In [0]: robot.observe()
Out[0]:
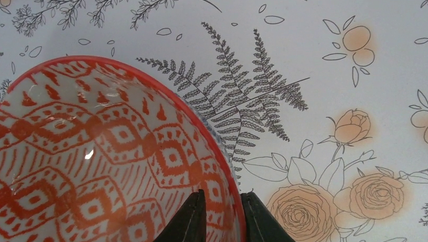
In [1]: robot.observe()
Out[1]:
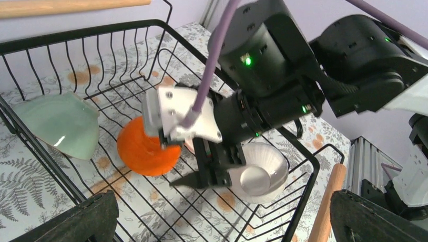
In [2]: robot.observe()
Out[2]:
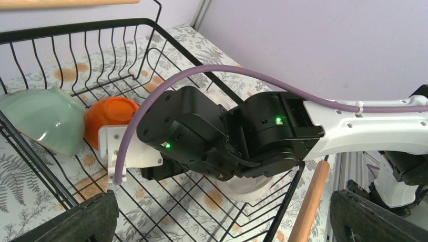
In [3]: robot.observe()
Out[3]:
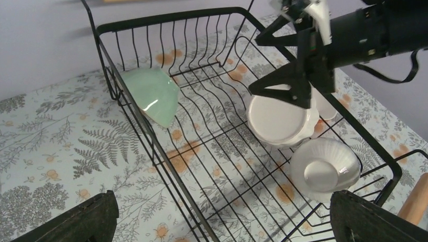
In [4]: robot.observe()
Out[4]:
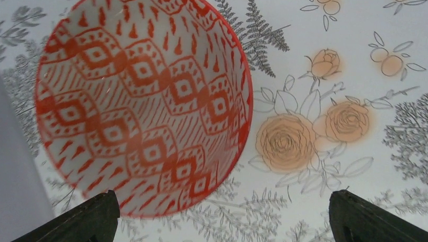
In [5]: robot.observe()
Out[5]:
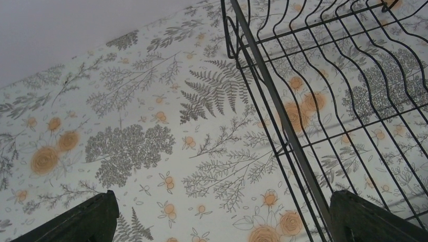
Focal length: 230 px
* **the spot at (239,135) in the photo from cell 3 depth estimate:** 48.8 cm
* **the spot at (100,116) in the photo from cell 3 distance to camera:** 42.8 cm
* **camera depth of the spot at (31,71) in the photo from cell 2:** 45.1 cm
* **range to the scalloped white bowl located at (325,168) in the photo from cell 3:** 36.3 cm
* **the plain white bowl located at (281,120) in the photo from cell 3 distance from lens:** 41.9 cm
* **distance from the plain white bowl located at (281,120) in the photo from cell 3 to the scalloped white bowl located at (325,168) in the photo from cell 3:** 11.2 cm
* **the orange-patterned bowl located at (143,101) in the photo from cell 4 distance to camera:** 16.1 cm
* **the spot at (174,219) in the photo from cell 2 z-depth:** 39.9 cm
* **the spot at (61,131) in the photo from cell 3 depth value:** 39.3 cm
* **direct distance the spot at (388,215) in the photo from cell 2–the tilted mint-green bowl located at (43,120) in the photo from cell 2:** 35.8 cm
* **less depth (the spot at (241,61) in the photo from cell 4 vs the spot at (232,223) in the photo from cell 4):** The spot at (241,61) in the photo from cell 4
